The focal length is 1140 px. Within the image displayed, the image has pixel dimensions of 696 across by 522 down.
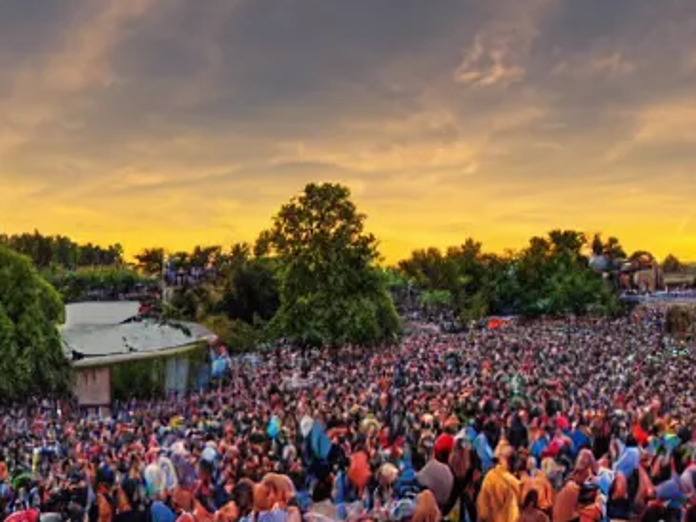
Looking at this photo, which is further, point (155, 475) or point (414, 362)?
point (414, 362)

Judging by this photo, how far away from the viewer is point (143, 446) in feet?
57.5

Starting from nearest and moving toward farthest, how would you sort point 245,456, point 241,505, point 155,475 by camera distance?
1. point 241,505
2. point 155,475
3. point 245,456

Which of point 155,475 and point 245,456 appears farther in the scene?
point 245,456

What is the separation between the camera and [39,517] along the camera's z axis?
7.08 meters

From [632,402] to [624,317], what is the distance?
170 ft

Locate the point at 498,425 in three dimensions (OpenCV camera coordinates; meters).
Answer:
(1.91, 2.15, 15.02)

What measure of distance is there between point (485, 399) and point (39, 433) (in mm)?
8812

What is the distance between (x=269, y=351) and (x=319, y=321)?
7.62ft

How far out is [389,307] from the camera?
44.5m

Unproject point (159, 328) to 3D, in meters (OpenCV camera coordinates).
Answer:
(-7.62, 2.72, 44.97)

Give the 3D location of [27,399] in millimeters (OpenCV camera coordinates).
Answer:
(-9212, 3963, 31888)

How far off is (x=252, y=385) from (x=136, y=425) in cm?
909

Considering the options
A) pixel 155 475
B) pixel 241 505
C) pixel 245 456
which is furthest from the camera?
pixel 245 456

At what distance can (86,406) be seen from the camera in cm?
3243

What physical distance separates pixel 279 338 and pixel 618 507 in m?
34.7

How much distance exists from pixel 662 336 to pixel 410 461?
143 ft

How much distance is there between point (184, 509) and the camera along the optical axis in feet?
24.5

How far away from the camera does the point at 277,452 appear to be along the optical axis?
13932 millimetres

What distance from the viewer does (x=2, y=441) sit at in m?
21.2

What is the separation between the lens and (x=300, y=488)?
12065 mm

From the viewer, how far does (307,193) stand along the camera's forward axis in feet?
141
